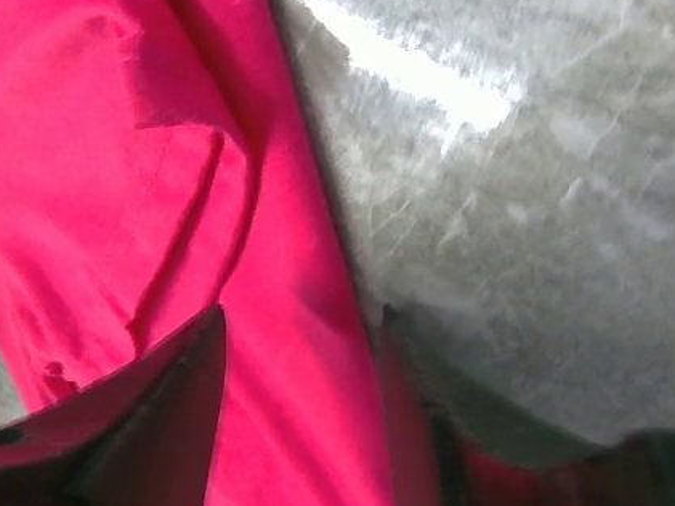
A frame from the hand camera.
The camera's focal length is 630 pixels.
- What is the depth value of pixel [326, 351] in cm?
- 16.1 centimeters.
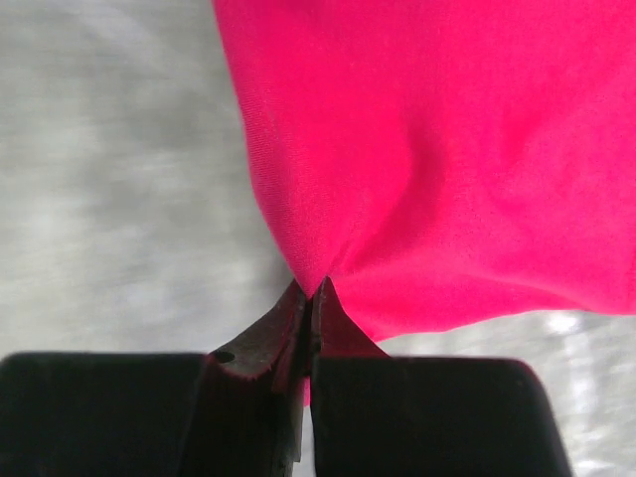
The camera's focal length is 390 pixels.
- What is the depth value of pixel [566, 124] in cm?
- 17.3 centimeters.
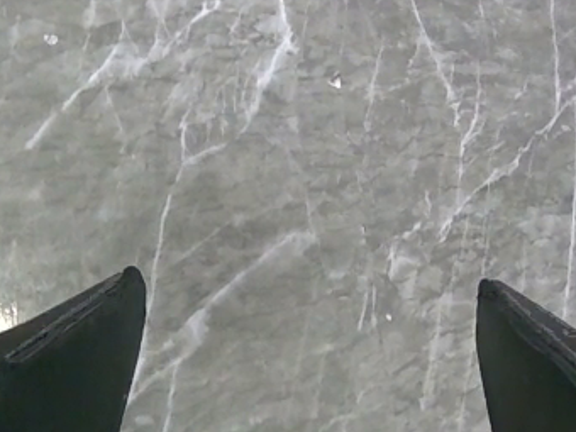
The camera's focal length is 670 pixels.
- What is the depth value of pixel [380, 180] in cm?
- 43.6 centimeters.
